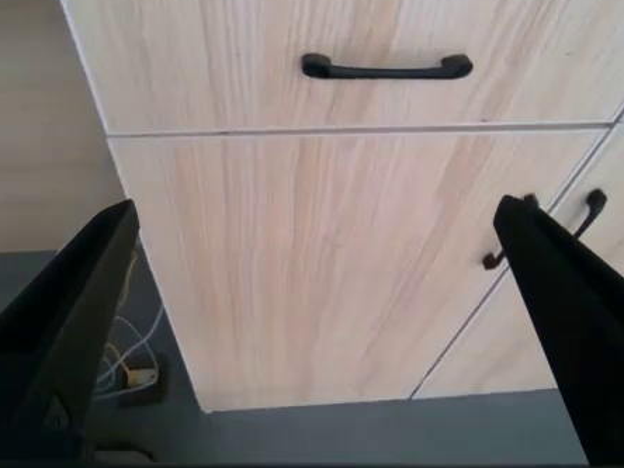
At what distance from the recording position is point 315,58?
12.17 inches

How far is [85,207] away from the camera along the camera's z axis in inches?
47.34

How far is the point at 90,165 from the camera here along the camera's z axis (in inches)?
42.88

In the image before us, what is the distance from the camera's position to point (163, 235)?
46.9 cm

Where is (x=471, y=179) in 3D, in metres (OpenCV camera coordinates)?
(0.161, -0.056, 0.477)

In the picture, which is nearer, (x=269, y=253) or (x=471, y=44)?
(x=471, y=44)

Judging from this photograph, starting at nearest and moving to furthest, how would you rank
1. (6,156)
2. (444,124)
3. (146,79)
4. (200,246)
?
(146,79), (444,124), (200,246), (6,156)

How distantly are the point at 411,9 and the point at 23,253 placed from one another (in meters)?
1.315

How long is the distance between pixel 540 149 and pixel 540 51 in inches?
5.08

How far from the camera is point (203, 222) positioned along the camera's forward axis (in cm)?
46.0

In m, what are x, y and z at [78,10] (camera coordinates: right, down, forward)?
(-0.136, -0.130, 0.259)

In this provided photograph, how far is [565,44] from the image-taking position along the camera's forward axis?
35.3 cm

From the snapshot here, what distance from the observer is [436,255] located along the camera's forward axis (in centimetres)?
61.0

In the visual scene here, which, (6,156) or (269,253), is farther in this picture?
(6,156)

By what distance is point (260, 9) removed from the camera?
0.915 feet

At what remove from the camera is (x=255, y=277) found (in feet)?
1.904

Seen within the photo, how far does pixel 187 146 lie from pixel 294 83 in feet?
0.330

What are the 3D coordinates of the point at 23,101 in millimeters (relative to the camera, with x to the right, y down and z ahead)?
(-597, -273, 916)

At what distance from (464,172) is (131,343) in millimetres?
990

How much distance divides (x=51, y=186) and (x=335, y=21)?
106.2 centimetres

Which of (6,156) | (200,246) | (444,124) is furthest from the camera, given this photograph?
(6,156)

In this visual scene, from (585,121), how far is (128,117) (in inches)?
15.70

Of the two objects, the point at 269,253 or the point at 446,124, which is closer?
the point at 446,124
